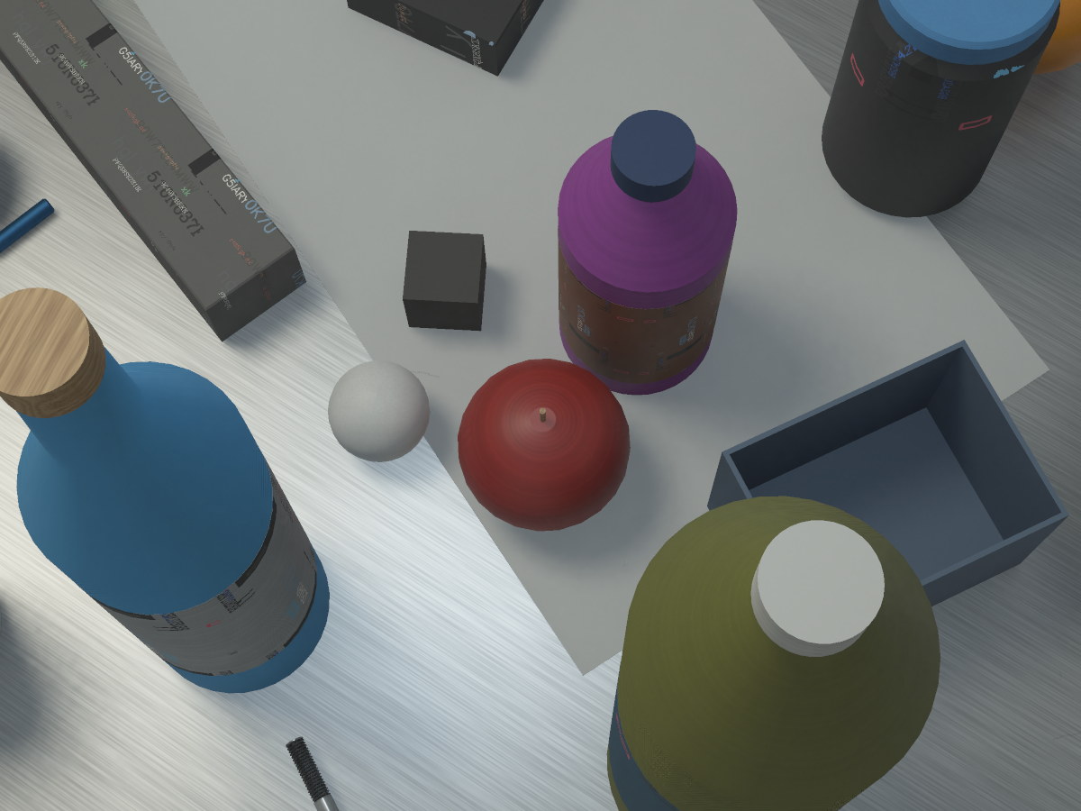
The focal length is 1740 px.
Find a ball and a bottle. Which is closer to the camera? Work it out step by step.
Ball: at (378, 411), depth ≈ 71.3 cm
Bottle: at (158, 502), depth ≈ 51.9 cm
Comparison: 51.9 < 71.3
Closer: bottle
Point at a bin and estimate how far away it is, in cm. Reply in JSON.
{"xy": [912, 470], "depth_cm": 74.2}
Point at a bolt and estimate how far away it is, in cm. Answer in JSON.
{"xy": [311, 775], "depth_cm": 69.6}
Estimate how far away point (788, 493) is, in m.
0.74
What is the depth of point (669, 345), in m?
0.71
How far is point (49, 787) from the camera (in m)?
0.71
